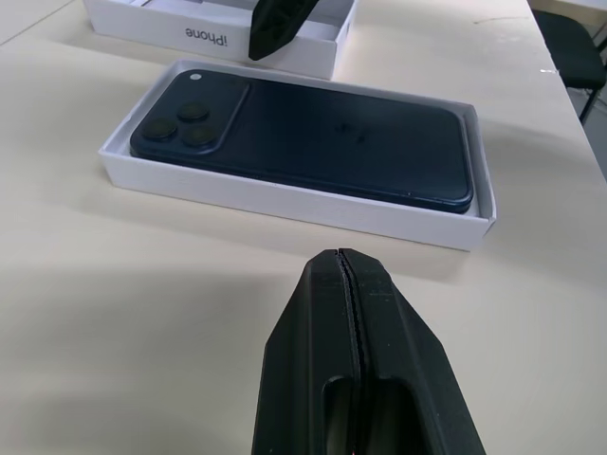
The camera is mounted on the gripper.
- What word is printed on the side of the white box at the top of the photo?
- iPhone
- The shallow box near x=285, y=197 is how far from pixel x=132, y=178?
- In the real scene, pixel x=132, y=178 and the shallow box near x=285, y=197 are separated by 0.071 m, point to point.
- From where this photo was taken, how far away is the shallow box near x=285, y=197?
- From the lens, the shallow box near x=285, y=197 is about 0.162 m away.
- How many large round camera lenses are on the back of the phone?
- Three lenses
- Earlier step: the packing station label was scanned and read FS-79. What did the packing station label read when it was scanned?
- FS-79
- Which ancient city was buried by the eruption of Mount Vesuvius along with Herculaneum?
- The Roman city of Pompeii was buried along with Herculaneum.
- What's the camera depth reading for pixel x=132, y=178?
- The depth of pixel x=132, y=178 is 0.169 m.
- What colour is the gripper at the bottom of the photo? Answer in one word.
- Black
